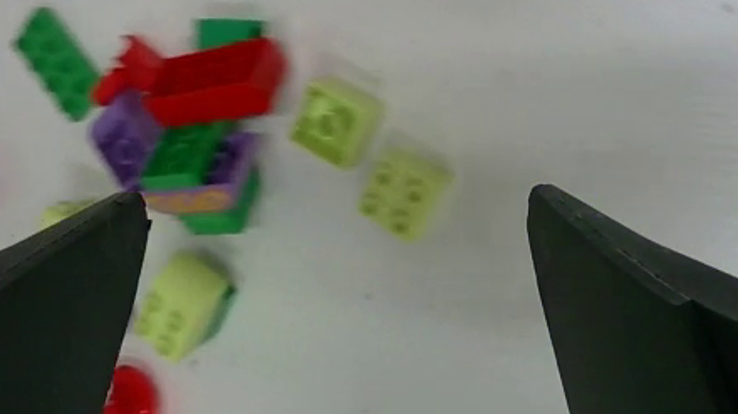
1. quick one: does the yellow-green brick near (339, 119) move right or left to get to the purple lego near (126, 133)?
left
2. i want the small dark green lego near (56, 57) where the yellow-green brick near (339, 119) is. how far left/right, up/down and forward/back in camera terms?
right 166 millimetres, then down 35 millimetres, then back 83 millimetres
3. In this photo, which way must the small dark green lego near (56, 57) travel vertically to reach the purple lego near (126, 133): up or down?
down
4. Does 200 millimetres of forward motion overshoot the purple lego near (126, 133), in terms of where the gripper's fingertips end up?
yes
